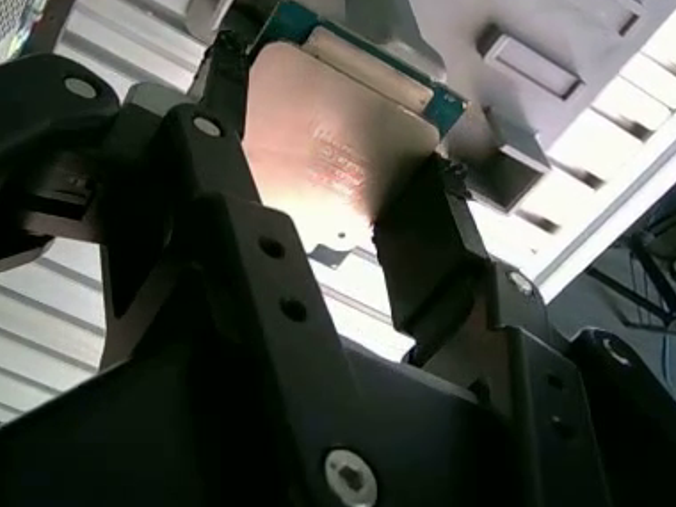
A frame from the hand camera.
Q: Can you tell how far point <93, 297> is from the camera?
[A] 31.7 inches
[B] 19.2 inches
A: B
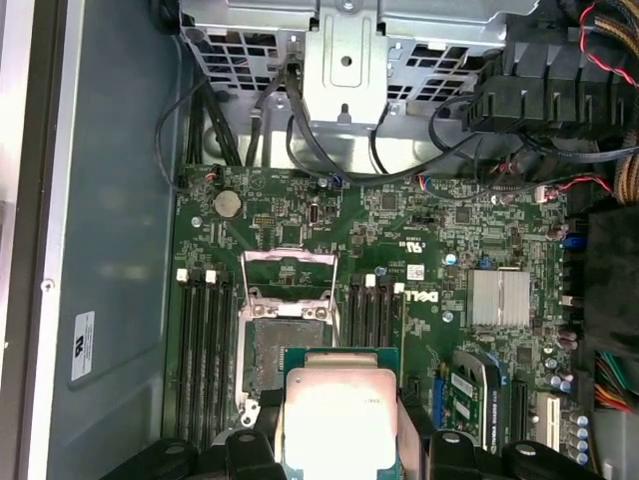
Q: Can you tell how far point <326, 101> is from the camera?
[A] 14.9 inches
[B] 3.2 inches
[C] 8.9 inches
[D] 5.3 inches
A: C
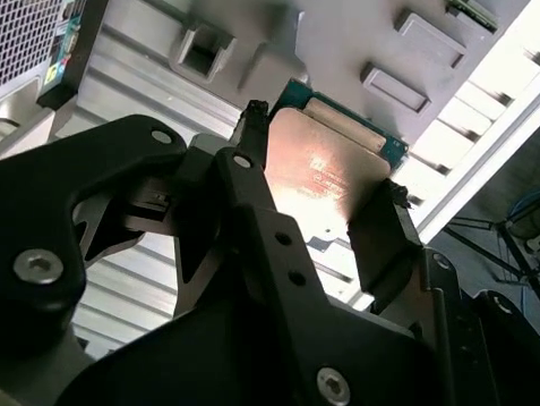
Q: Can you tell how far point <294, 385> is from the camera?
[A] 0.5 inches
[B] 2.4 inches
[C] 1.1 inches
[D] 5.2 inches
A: B
